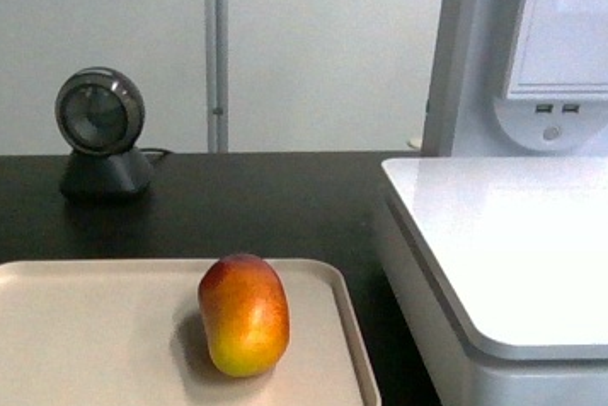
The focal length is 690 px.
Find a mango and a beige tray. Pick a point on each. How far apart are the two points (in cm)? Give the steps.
Mango: at (246, 314), depth: about 44.2 cm
Beige tray: at (60, 365), depth: about 47.9 cm
Offset across the image: about 13.4 cm
Depth offset = 47.9 - 44.2 = 3.7 cm
Straight-line distance = sqrt(offset across the image^2 + depth offset^2) = sqrt(13.4^2 + 3.7^2) = 13.9 cm
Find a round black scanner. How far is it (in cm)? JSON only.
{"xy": [104, 133], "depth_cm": 71.9}
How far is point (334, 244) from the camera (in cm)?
63.6
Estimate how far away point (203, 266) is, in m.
0.591
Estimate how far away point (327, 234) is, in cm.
65.6
